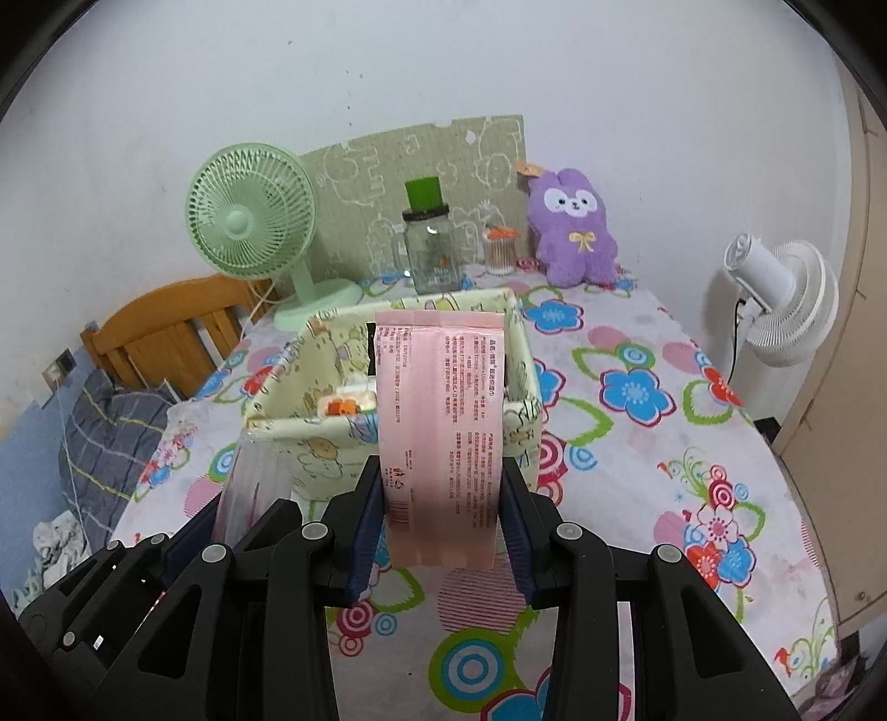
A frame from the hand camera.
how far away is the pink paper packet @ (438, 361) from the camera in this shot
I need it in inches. Roughly 3.9 inches.
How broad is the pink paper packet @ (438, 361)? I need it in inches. Somewhere near 1.5 inches.
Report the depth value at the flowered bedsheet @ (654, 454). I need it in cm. About 24.2 centimeters.
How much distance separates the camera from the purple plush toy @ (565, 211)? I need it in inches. Roughly 18.4 inches.
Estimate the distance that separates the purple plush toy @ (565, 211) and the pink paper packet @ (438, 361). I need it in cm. The distance is about 49.2 centimeters.
